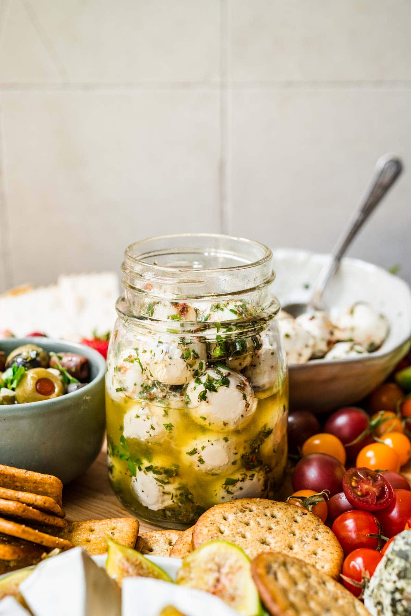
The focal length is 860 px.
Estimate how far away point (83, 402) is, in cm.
39.4
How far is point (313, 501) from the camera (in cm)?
37.4
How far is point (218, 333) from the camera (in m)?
0.36
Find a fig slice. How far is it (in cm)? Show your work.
Position in the image: (130, 563)
Opposite edges: (107, 555), (172, 580)
Span in pixels = √((172 - 107)² + (580 - 555)²) = 70 px
Actual span ≈ 2.5 cm
Distance from the camera = focal length × actual span / span in pixels = 860 × 2.5 / 70 = 30.7 cm
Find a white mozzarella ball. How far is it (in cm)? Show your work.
Position in the image: (220, 399)
Opposite edges: (187, 389), (255, 409)
Span in pixels = √((255 - 187)² + (409 - 389)²) = 71 px
Actual span ≈ 2.9 cm
Distance from the camera = focal length × actual span / span in pixels = 860 × 2.9 / 71 = 35.1 cm
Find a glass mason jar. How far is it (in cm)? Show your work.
Position in the image: (195, 379)
Opposite edges: (187, 525), (202, 234)
Span in pixels = √((202 - 187)² + (525 - 234)²) = 291 px
Actual span ≈ 12.5 cm
Distance from the camera = focal length × actual span / span in pixels = 860 × 12.5 / 291 = 36.9 cm
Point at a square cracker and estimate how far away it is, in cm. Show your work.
Position in the image: (99, 533)
Opposite edges: (58, 536), (138, 530)
Span in pixels = √((138 - 58)² + (536 - 530)²) = 80 px
Actual span ≈ 3.4 cm
Distance from the camera = focal length × actual span / span in pixels = 860 × 3.4 / 80 = 36.5 cm
